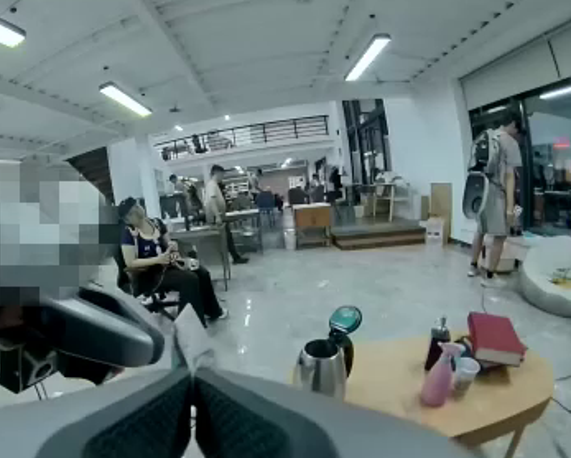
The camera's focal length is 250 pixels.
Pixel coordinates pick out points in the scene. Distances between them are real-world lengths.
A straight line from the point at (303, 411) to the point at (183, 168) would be 17.8 ft long.
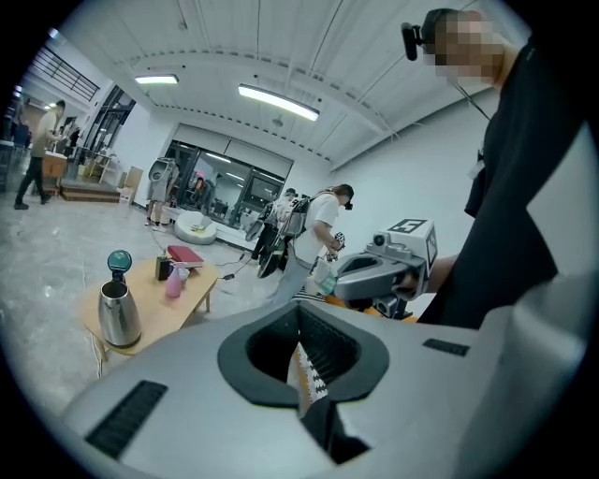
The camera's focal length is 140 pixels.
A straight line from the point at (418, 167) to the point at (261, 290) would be 8.5 ft long.
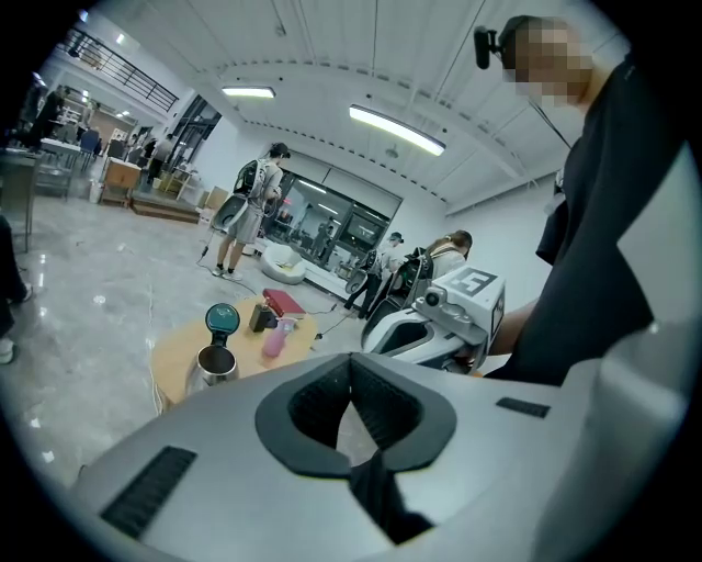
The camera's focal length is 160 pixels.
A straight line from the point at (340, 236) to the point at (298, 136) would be 8.7 ft long.
